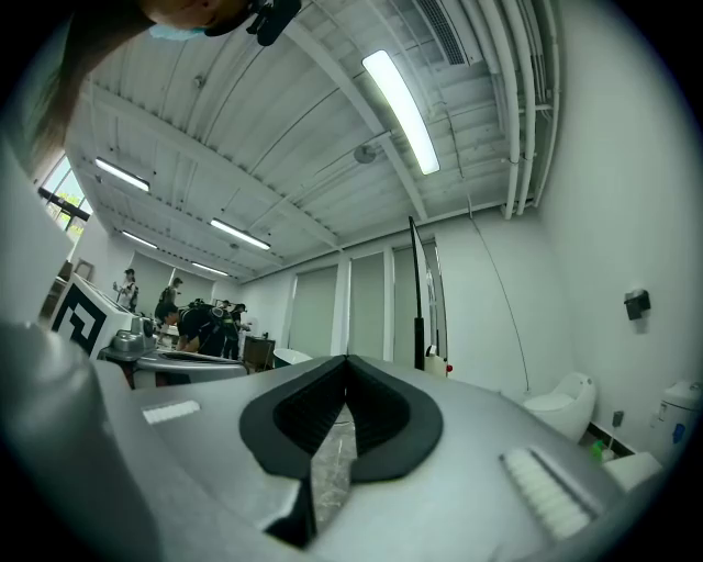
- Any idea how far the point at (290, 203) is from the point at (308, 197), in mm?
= 308
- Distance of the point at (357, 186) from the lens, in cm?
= 192.0
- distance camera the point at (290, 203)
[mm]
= 2229
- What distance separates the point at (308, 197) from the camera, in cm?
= 212.5
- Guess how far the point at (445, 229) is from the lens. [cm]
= 212.0
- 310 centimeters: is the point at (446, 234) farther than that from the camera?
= No.
